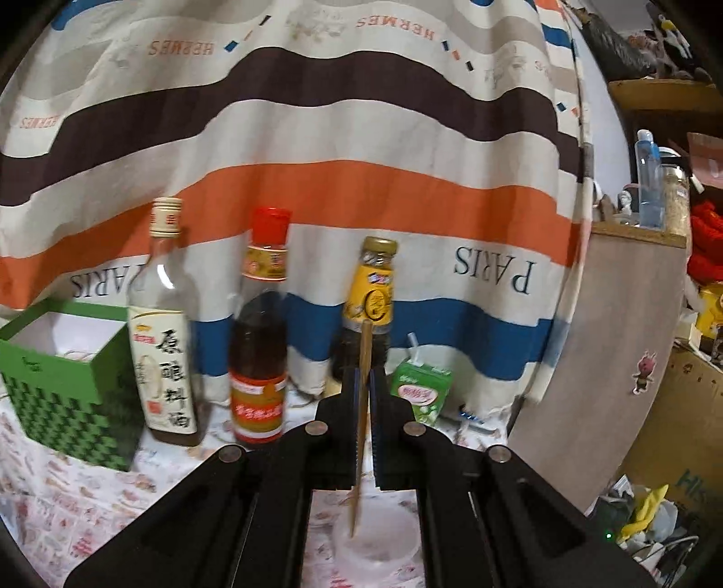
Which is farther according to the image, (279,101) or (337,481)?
(279,101)

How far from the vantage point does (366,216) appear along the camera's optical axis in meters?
0.257

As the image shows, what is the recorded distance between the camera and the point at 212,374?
263 millimetres

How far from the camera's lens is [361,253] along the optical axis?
263mm

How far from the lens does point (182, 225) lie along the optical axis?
0.222 metres

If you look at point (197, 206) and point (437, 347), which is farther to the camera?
point (437, 347)

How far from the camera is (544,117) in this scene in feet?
0.677

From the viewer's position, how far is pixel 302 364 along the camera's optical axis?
300 mm

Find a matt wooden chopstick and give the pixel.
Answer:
(362, 406)

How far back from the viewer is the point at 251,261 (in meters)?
0.228

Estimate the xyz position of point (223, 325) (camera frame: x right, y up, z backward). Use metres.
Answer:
(-0.134, -0.023, -0.249)

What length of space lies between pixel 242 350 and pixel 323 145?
0.211 m

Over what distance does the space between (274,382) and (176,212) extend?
183 mm

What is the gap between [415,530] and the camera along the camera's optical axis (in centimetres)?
23.4

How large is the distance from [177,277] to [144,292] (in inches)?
1.38

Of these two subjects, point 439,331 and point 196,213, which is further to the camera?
point 439,331

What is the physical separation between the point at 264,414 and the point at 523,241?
0.316m

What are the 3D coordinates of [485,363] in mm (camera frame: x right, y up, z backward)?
(137, -67, -275)
